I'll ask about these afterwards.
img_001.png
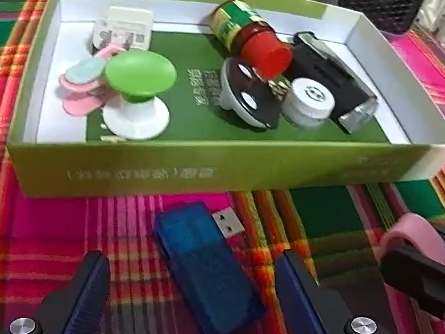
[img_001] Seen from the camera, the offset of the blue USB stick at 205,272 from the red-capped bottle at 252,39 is 3 cm to the left, 11 cm down and 8 cm back.
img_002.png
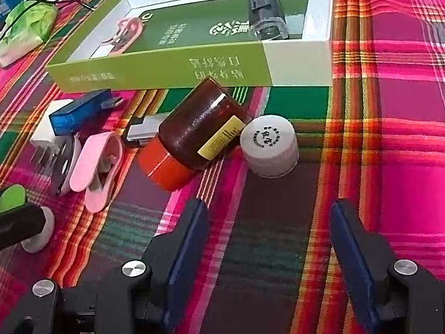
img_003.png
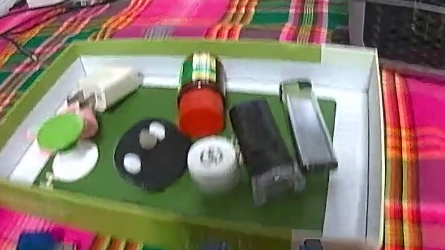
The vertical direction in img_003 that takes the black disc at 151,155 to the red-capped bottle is up.
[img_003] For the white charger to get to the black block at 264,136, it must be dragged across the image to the right.
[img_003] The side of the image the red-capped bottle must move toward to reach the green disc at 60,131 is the left.
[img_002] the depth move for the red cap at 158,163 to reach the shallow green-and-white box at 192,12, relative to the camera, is farther
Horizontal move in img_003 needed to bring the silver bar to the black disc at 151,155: left.
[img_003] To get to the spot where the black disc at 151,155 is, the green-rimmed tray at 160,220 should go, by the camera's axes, 2 cm to the left, 3 cm up and 5 cm forward.
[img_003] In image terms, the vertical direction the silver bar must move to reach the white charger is up.
